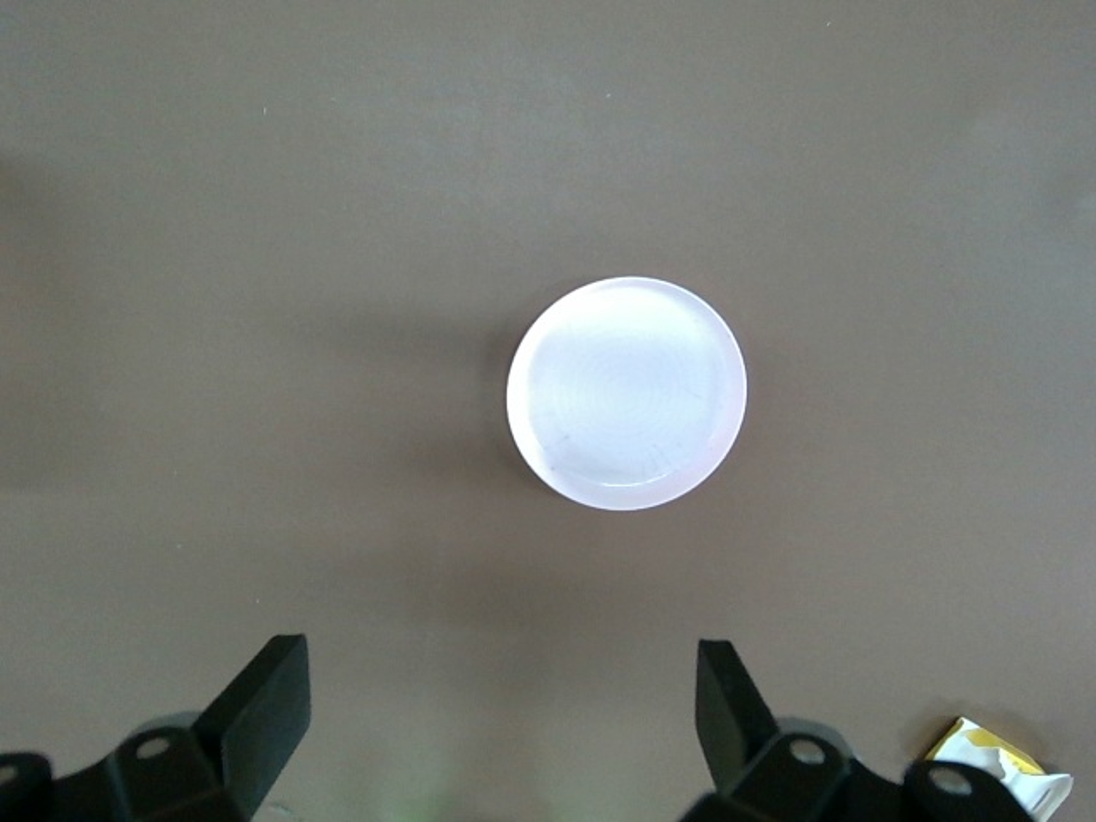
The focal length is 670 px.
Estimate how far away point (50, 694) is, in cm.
58.2
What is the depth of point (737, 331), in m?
0.516
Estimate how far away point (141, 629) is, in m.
0.568
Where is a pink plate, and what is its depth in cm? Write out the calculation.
Pixel: (627, 394)
Edge pixels: (506, 394), (745, 394)
Apparent size = 745 − 506 = 239 px
Real size ≈ 18.6 cm
Depth = focal length × real size / apparent size = 670 × 18.6 / 239 = 52.1 cm
